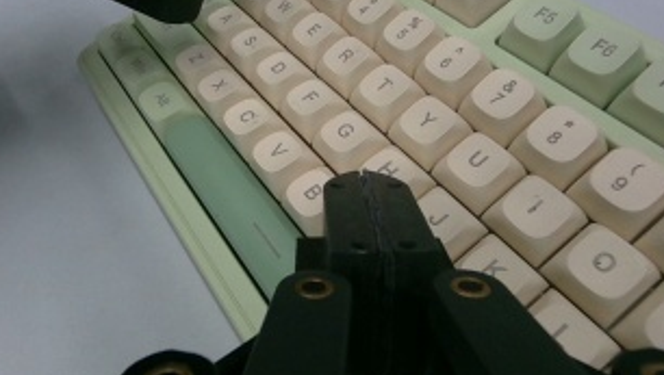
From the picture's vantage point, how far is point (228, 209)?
5.40 inches

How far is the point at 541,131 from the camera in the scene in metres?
0.122

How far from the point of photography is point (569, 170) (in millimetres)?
117

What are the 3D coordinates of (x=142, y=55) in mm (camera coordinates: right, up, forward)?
(-74, 52, 180)

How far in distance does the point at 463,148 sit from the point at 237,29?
9.8 centimetres

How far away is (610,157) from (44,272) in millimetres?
186

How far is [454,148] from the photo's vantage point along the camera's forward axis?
128 millimetres

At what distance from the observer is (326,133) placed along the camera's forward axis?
0.140m

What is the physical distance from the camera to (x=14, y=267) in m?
0.175

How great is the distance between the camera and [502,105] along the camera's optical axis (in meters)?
0.129

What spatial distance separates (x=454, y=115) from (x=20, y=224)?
17.1 centimetres

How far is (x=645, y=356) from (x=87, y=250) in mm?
172

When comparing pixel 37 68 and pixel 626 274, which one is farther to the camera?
pixel 37 68

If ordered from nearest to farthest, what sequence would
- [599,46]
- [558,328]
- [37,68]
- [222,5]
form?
[558,328] < [599,46] < [222,5] < [37,68]

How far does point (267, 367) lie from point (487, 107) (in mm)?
101

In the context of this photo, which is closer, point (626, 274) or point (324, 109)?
point (626, 274)

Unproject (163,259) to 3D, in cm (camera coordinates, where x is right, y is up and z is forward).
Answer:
(-5.9, -2.5, 16.4)

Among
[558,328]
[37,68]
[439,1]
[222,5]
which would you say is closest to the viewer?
[558,328]

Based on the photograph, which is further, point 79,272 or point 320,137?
point 79,272

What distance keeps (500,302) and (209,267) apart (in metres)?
0.091

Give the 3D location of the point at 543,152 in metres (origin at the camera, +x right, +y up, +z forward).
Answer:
(0.053, 0.009, 0.120)

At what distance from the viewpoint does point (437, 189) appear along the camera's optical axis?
125 millimetres

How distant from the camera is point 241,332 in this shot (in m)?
0.120
